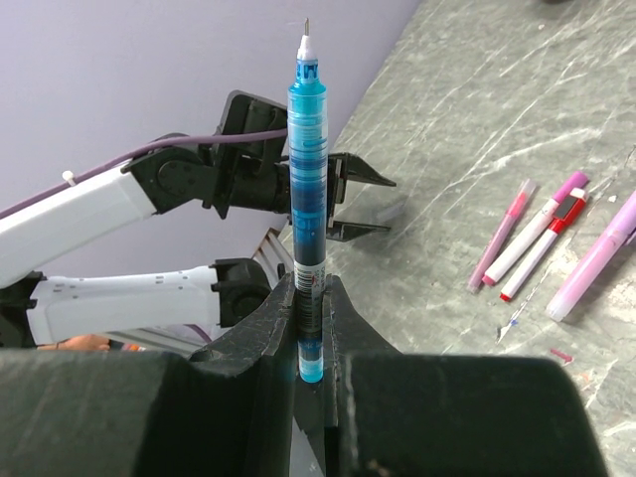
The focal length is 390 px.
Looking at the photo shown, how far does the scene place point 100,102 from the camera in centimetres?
61.6

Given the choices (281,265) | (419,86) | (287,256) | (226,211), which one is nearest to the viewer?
(226,211)

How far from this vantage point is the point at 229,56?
0.66 m

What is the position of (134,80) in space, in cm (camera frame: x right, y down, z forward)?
(-30.8, -25.1, 62.4)

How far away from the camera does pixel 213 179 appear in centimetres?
39.1

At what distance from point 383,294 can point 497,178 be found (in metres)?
0.18

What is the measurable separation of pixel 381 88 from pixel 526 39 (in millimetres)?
275

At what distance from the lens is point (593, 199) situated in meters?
0.32

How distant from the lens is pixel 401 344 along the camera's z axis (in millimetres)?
413

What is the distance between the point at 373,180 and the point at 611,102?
0.24m

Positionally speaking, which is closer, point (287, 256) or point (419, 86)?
point (419, 86)

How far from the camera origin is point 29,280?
0.42 m

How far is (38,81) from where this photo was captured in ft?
1.89

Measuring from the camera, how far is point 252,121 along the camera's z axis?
0.39 meters

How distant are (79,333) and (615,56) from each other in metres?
0.61

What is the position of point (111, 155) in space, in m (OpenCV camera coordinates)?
(-0.358, -0.135, 0.647)

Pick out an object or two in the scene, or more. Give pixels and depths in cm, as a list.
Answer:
- teal pen (307,149): 9.8 cm

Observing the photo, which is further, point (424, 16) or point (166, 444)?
point (424, 16)
